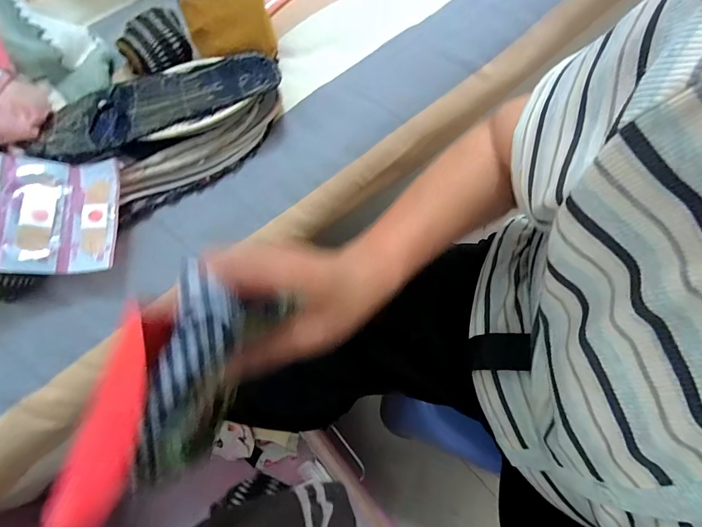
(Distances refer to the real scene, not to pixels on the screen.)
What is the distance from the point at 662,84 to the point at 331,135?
0.267m

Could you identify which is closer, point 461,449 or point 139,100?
point 139,100

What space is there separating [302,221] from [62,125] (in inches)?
8.80

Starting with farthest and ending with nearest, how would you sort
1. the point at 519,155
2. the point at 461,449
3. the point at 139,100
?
the point at 461,449, the point at 139,100, the point at 519,155

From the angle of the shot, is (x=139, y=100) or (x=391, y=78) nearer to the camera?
(x=139, y=100)

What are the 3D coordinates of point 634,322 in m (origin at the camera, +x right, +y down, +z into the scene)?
(0.134, 0.028, 0.171)

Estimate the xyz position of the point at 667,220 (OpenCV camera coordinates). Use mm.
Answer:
(129, -17, 147)

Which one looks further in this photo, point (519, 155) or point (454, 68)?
point (454, 68)

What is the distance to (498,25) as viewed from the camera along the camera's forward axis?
39.1cm

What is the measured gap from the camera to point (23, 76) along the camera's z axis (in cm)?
33.5

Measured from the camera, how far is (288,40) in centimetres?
38.6

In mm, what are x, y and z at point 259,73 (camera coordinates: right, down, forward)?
(-81, -170, 323)

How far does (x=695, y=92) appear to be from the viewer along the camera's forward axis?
0.124 m

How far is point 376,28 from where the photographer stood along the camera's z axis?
0.431 m

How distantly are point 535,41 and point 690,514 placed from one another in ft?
1.444

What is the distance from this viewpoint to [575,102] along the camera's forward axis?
0.688ft

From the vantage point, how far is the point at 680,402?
0.159 metres

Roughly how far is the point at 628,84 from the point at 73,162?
1.267ft

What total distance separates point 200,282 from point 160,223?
22.3 centimetres

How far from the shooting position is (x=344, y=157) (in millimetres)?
349

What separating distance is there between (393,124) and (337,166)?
0.073m

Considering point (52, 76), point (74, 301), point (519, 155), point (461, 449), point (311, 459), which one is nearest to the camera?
point (519, 155)

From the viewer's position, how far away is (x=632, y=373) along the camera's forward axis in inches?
6.94
